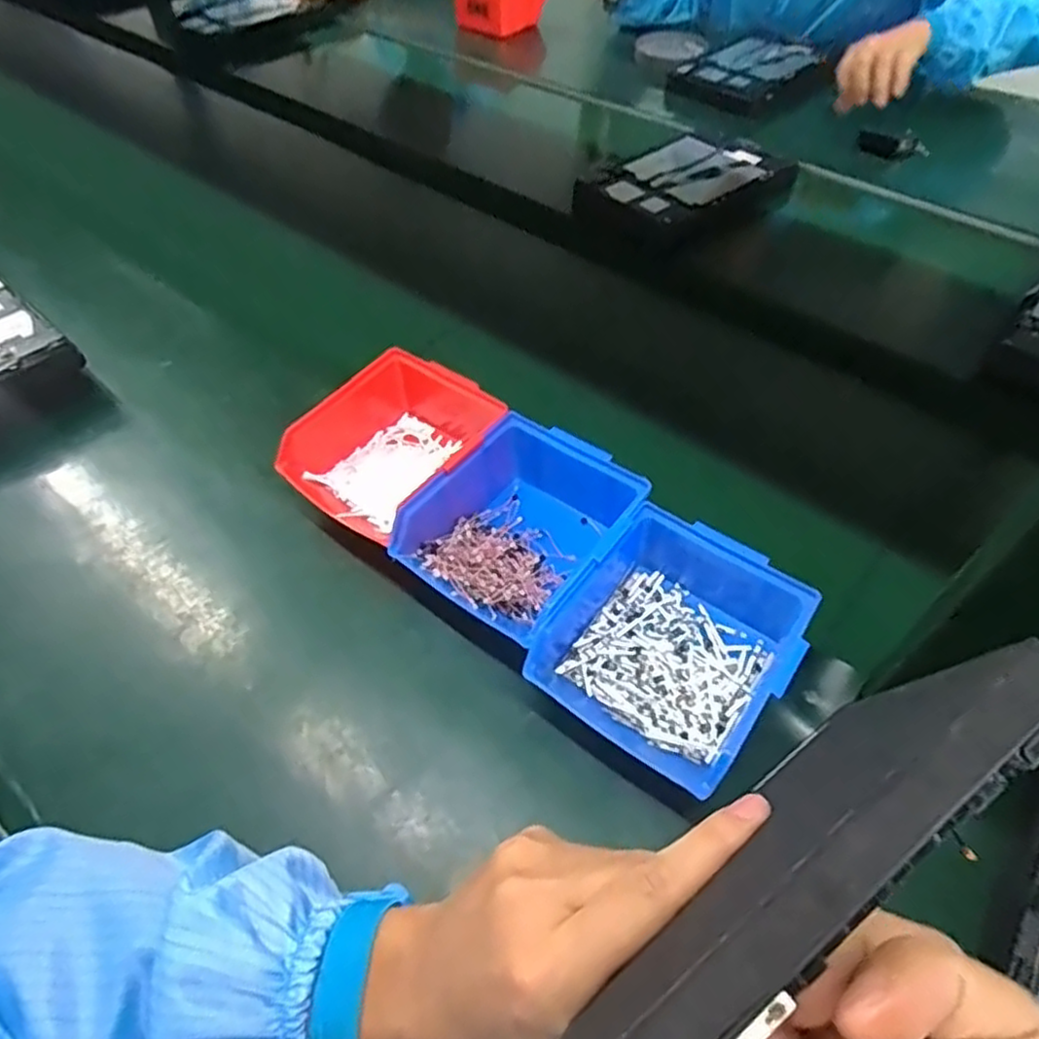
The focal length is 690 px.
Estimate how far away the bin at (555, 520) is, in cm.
46.9
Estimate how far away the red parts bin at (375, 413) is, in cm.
52.3
